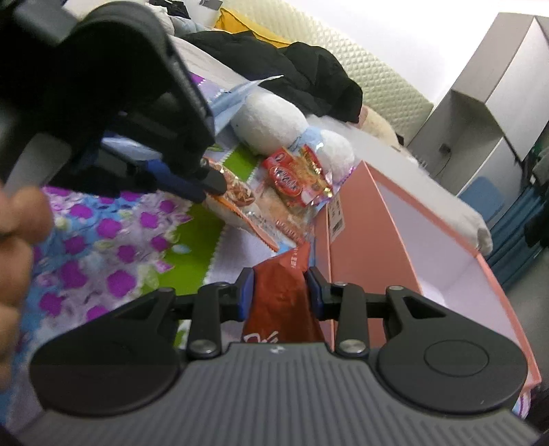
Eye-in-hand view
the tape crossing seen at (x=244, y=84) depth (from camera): tape crossing not found
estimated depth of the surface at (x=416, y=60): 1.538 meters
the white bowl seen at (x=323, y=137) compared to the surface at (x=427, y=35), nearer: no white bowl in view
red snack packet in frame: true
